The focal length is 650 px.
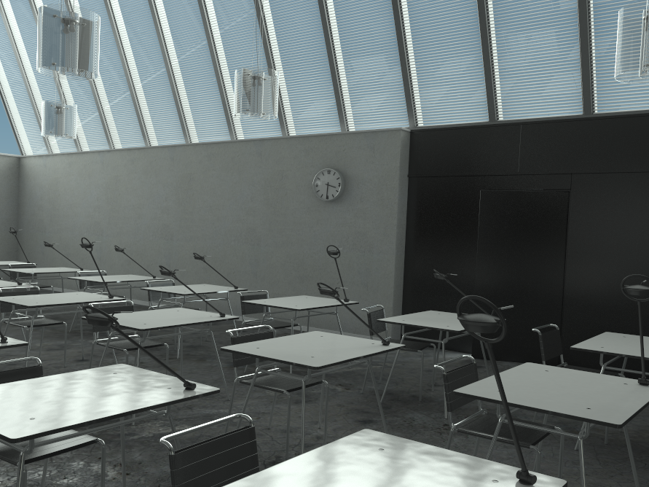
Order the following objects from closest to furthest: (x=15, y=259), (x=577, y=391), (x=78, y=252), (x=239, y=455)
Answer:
1. (x=239, y=455)
2. (x=577, y=391)
3. (x=78, y=252)
4. (x=15, y=259)

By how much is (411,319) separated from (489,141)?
9.30ft

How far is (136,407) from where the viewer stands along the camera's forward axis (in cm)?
244

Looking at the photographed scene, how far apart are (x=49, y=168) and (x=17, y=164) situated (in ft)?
3.70

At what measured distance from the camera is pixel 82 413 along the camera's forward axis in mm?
2330

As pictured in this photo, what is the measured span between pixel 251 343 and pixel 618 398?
1.98 meters

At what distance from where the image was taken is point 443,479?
184 centimetres

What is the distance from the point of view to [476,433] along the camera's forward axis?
3.06 meters

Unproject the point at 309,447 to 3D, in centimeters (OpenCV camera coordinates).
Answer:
(-9, 126, 398)

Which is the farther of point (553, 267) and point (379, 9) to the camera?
point (379, 9)

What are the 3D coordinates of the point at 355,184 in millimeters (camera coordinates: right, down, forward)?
(372, -713, 7865)

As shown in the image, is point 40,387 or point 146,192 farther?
point 146,192

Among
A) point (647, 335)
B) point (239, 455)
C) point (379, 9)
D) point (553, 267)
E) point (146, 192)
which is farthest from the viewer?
point (146, 192)

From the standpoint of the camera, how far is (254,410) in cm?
473

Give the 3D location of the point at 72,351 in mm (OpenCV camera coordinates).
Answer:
(-2559, 1098, 6545)

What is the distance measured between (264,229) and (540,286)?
374 cm

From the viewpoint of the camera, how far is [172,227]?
9.91 metres

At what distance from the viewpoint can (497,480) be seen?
1846 millimetres

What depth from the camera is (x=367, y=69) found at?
7779 millimetres

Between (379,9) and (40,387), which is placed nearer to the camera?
(40,387)

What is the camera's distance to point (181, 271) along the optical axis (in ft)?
32.1

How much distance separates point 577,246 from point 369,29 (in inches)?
135

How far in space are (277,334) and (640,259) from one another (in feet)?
13.7
